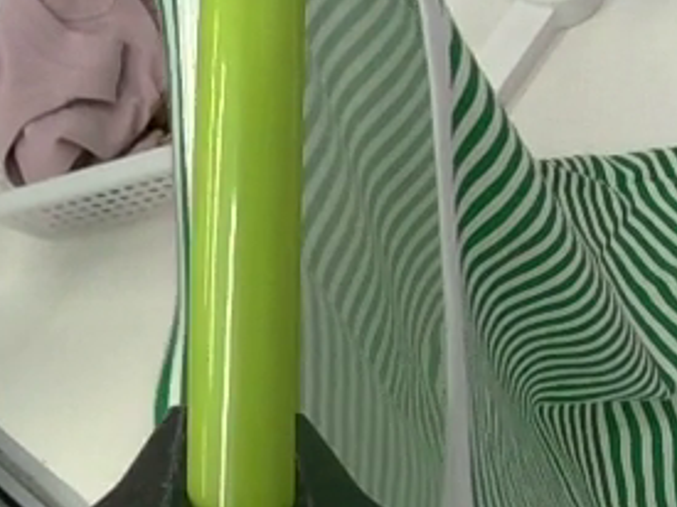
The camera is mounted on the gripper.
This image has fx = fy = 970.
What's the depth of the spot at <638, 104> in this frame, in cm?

I'd say 61.1 centimetres.

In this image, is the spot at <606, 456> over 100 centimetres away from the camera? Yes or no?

No

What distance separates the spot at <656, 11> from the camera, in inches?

Roughly 25.3 inches.

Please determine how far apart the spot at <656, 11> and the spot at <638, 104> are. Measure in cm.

The distance is about 7.4 centimetres.

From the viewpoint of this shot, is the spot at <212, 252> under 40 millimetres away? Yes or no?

No

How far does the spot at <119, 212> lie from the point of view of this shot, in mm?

653 millimetres, roughly.

